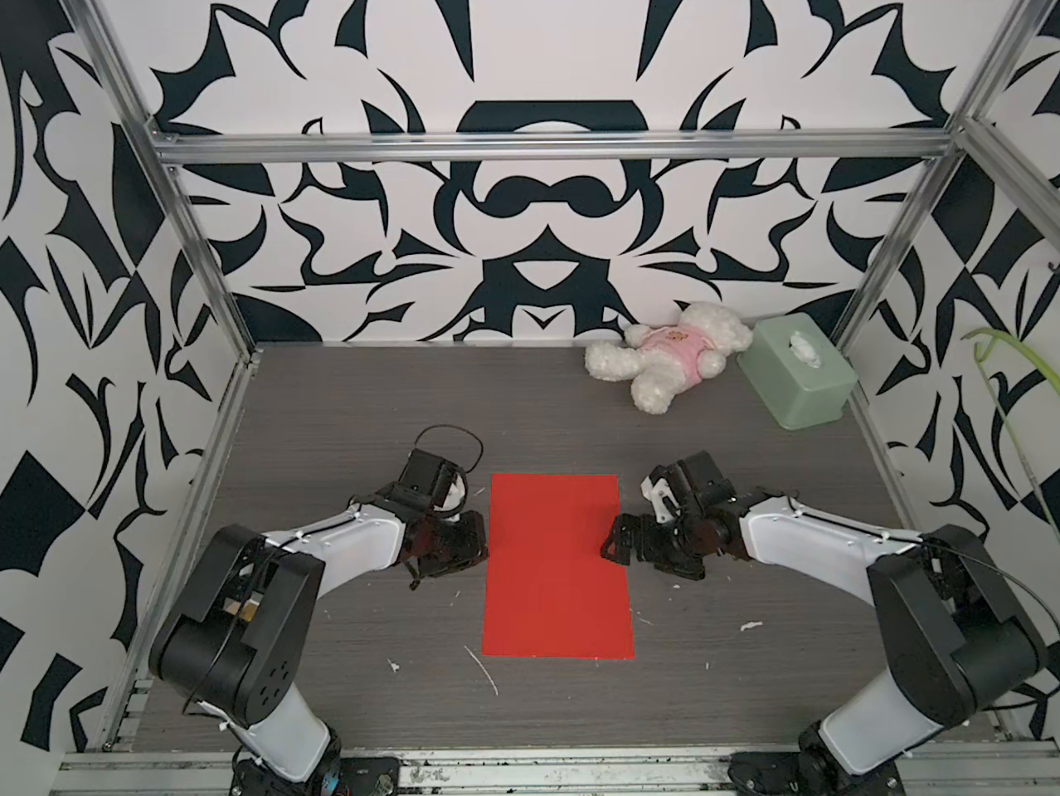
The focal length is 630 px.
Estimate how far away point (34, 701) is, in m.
0.73
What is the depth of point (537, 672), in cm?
84.9
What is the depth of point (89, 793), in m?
0.77
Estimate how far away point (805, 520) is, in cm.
61.0
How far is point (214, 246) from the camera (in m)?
1.09
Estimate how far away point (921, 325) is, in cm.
103.7
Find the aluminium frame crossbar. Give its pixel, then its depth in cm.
(921, 144), 94.5 cm
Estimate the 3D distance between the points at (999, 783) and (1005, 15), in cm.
97.8
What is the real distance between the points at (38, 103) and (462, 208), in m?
0.56
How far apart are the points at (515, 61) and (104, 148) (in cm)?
58.3
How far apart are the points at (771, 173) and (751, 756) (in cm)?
84.0
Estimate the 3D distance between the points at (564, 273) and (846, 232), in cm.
48.7
